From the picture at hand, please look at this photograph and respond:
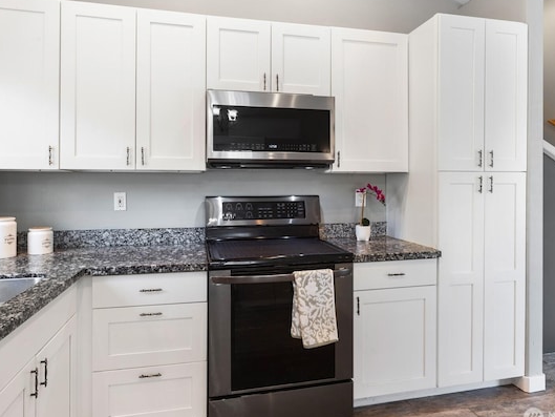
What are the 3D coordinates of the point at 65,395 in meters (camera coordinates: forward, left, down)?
(1.58, 0.85, 0.75)

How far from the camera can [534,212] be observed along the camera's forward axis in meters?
2.32

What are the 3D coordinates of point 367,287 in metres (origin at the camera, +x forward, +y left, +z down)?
(2.08, -0.48, 0.42)

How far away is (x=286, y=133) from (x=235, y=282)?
2.93 feet

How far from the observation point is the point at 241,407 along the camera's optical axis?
189cm

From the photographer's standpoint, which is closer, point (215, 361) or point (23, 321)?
point (23, 321)

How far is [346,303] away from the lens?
2.00m

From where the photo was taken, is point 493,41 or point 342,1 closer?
point 493,41

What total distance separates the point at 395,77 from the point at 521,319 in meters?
1.67

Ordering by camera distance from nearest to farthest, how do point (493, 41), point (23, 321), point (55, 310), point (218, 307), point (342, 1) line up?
point (23, 321), point (55, 310), point (218, 307), point (493, 41), point (342, 1)

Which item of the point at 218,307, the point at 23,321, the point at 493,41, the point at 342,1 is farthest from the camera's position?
the point at 342,1

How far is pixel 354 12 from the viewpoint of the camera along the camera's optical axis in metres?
2.74

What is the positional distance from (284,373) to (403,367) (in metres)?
0.70

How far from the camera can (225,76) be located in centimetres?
220

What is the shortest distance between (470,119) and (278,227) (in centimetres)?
130

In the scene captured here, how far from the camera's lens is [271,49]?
225 cm

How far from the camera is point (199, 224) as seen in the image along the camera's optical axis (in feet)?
8.14

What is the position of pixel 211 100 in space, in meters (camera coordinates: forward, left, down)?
(2.11, 0.36, -0.58)

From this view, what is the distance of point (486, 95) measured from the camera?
2.25m

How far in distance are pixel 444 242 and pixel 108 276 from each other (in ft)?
5.82

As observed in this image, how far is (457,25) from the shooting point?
2.20m

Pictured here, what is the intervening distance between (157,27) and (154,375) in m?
1.78

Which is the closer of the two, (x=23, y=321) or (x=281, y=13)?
(x=23, y=321)
